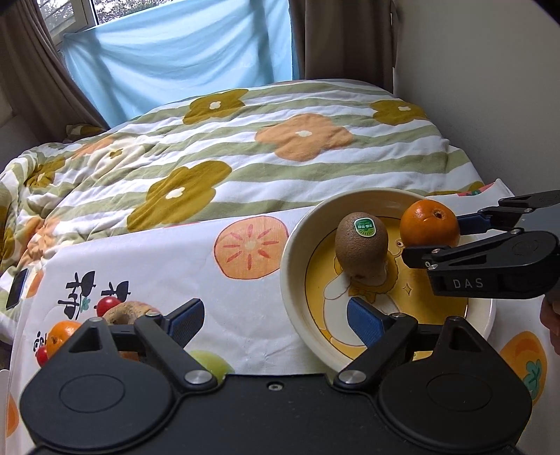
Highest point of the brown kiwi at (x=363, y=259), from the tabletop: 41 millimeters
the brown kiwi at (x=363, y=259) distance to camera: 208 millimeters
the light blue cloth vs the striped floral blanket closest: the striped floral blanket
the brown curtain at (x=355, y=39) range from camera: 975 millimeters
